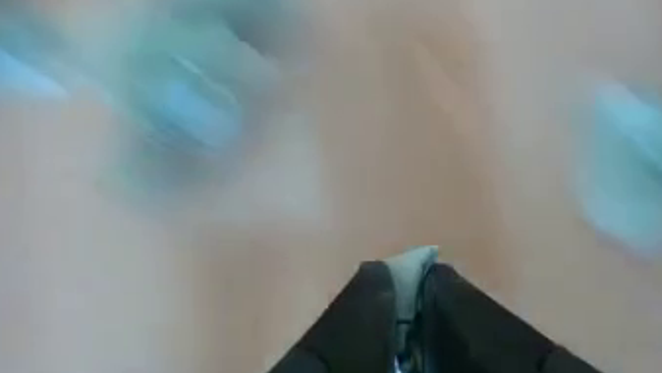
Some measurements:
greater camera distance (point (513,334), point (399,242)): point (399,242)
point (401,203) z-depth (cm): 16.4
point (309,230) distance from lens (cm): 17.0
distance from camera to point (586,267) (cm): 15.2
